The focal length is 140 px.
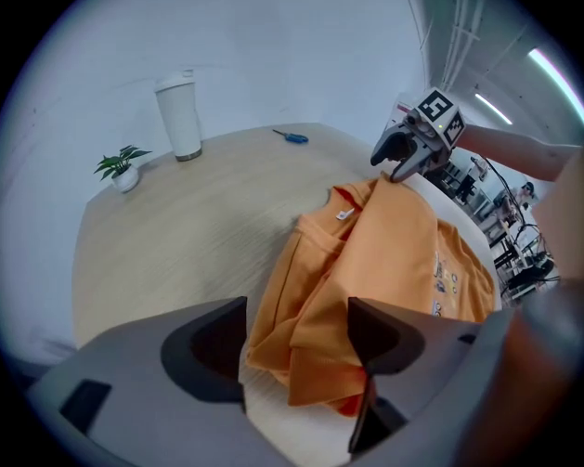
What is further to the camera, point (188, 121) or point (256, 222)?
point (188, 121)

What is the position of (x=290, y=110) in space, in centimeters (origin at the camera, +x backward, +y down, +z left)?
(-47.4, -51.7, 1.2)

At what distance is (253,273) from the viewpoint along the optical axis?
5.66 inches

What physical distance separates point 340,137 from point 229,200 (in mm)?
544

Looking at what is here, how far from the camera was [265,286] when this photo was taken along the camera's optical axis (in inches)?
5.41

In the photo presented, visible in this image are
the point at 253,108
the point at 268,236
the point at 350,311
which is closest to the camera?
the point at 350,311

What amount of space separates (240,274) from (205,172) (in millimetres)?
227

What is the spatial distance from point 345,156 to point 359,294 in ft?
1.32

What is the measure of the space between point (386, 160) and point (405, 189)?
0.34 m

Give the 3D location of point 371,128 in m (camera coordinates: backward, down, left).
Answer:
(-1.120, -1.089, -0.817)

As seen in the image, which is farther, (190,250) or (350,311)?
(190,250)

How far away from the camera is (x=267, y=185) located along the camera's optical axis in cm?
23.6

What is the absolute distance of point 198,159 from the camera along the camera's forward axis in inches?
10.69

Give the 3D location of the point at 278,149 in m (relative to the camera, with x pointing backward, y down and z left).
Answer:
(-0.335, -0.222, 0.038)

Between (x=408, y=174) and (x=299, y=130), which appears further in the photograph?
(x=299, y=130)

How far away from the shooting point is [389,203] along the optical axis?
0.19 m

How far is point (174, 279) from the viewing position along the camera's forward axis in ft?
0.41

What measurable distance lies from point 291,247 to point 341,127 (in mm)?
1039

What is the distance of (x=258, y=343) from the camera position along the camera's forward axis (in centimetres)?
9.7

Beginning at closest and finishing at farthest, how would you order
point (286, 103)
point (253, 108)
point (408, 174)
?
1. point (408, 174)
2. point (253, 108)
3. point (286, 103)

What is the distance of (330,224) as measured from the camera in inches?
7.24

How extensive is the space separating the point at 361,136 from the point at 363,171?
1.15 metres

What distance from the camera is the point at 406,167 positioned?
7.79 inches
